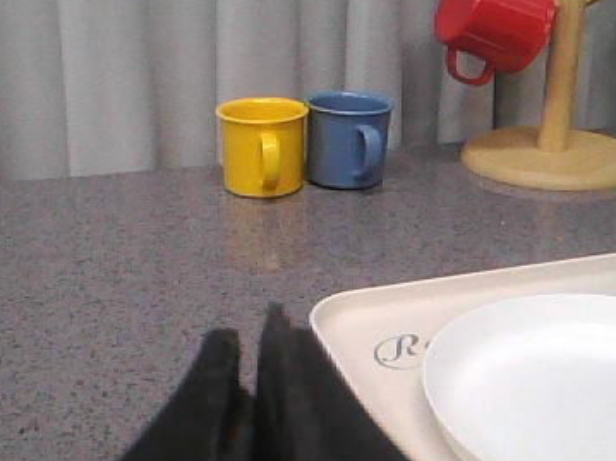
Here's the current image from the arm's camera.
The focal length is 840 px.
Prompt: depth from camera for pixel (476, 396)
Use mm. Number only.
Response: 422

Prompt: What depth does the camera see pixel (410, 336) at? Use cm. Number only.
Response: 48

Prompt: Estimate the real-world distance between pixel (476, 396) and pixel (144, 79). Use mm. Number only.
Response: 442

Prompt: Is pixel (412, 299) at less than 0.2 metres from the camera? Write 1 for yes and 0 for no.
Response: 0

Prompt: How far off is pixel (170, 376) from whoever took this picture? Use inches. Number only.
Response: 18

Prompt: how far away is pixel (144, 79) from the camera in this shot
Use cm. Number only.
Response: 73

